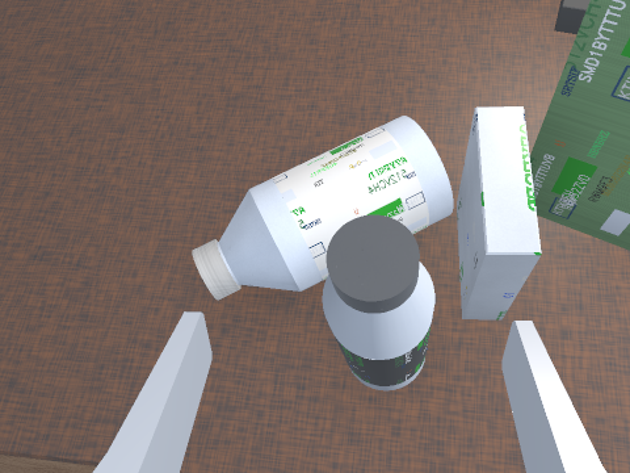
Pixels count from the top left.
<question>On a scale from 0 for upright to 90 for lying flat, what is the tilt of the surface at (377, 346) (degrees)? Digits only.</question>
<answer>16</answer>
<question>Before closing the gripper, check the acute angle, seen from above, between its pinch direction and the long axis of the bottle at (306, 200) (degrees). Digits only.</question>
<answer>29</answer>
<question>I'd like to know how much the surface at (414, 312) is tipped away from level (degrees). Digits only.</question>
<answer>71</answer>
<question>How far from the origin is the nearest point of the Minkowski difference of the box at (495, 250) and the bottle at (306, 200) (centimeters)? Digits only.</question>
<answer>0.5</answer>
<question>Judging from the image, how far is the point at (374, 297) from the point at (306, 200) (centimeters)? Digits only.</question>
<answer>10.8</answer>
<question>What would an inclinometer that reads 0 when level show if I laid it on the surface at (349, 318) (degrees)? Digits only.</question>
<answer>71</answer>
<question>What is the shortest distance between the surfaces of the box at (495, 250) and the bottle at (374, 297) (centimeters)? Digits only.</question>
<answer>2.3</answer>
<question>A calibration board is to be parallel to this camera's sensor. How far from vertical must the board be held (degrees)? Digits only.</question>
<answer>64</answer>
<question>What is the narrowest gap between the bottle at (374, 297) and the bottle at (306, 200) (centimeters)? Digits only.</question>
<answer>2.1</answer>
